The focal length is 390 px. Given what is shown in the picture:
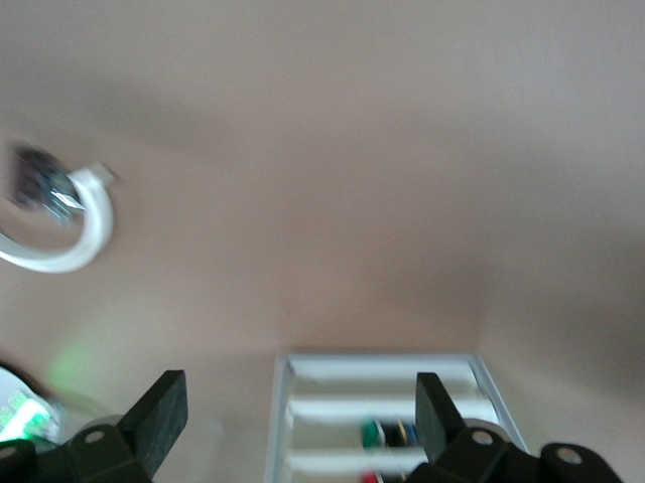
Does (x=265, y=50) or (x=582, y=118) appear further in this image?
(x=582, y=118)

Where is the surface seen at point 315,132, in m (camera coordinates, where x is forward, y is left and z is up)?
(0.401, 0.010, 0.117)

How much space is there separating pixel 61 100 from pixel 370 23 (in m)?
0.311

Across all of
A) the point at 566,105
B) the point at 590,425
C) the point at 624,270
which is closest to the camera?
the point at 566,105

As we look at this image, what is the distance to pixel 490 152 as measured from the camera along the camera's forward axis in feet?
1.349

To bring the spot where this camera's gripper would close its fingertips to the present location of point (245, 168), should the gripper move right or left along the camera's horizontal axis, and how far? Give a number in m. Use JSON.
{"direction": "left", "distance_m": 0.076}

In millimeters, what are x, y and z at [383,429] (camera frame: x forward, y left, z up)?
(479, -71, -226)

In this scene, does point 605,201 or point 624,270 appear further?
point 624,270

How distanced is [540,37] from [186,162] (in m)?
0.367

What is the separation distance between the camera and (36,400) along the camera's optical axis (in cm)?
58.4

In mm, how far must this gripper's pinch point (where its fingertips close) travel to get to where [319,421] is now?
362

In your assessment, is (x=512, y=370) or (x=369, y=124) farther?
(x=512, y=370)

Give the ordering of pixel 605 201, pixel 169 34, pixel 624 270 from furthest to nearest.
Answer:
1. pixel 624 270
2. pixel 605 201
3. pixel 169 34

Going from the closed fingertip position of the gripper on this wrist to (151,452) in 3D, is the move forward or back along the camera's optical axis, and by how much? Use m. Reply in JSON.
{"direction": "back", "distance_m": 0.041}

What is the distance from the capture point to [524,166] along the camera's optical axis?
0.419 meters

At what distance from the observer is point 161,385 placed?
135mm

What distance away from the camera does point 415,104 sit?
0.387m

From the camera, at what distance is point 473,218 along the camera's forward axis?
450 mm

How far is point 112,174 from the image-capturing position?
424 mm

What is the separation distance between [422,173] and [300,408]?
311mm

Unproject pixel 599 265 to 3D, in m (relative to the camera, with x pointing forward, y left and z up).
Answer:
(0.482, -0.340, -0.024)

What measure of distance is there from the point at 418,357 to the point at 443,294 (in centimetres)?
10.8

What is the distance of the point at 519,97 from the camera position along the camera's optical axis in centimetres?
38.3

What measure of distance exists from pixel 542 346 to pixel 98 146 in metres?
0.618

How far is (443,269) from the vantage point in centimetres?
48.4

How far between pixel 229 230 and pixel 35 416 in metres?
0.447

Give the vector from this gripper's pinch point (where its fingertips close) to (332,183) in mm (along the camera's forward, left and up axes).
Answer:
(265, -17, 130)
